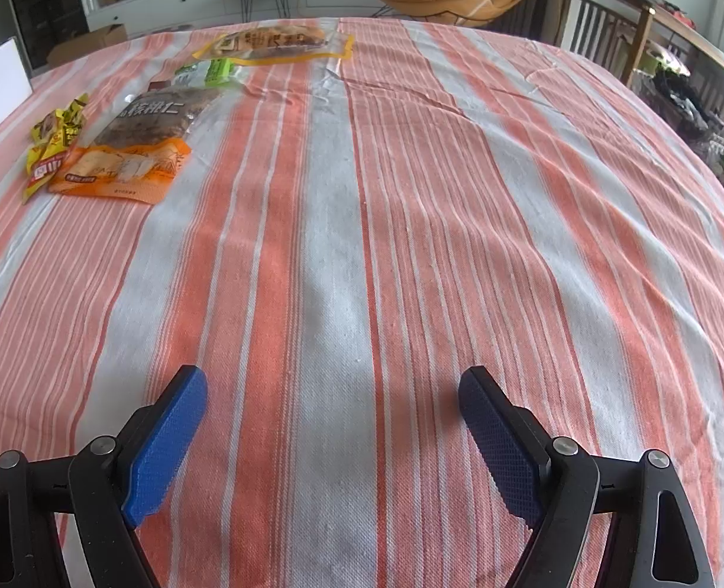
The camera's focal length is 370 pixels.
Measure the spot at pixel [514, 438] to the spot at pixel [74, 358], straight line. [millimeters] 155 mm
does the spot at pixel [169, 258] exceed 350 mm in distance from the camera No
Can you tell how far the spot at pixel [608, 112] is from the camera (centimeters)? 27.6 cm
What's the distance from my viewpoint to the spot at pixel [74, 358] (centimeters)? 11.2 cm
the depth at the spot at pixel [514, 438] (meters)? 0.077 m
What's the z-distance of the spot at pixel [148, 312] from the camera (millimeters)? 128 mm
